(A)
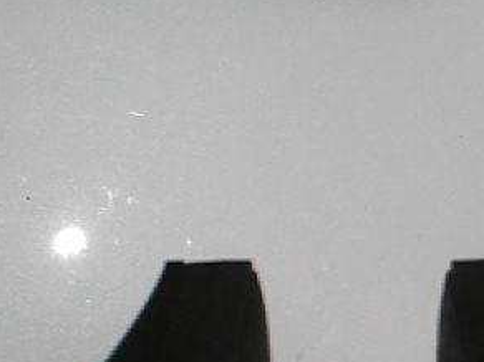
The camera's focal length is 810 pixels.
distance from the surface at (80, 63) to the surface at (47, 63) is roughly 2.1 cm
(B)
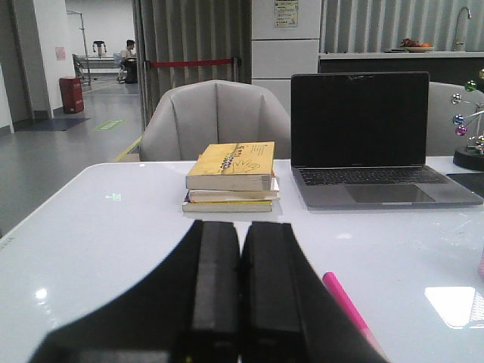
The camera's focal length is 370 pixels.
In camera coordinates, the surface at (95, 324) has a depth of 6.8 cm.
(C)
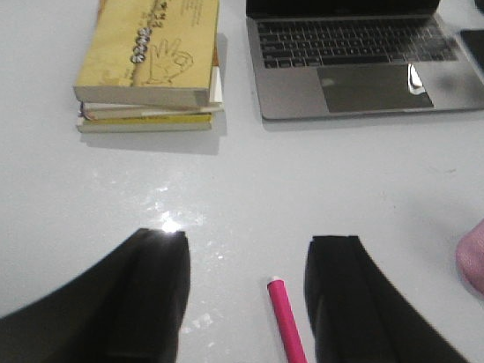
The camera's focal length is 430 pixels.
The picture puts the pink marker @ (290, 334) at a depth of 37.8 cm.
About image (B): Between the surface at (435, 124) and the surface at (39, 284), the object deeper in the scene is the surface at (435, 124).
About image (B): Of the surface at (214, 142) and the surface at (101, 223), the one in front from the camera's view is the surface at (101, 223).
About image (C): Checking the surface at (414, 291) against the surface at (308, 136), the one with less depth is the surface at (414, 291).
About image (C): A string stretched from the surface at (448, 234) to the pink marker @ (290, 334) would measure 20.1 cm.
